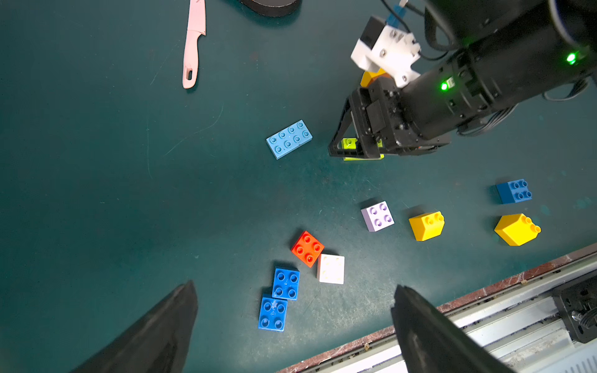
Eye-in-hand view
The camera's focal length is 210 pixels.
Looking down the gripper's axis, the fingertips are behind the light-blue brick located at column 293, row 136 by 24.4 cm.
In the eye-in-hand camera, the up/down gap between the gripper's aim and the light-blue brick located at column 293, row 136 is 0.3 cm up.
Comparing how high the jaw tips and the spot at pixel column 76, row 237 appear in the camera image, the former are lower.
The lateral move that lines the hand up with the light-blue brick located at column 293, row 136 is 0.3 cm to the left.
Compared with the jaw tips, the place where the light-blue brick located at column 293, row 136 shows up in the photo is higher.
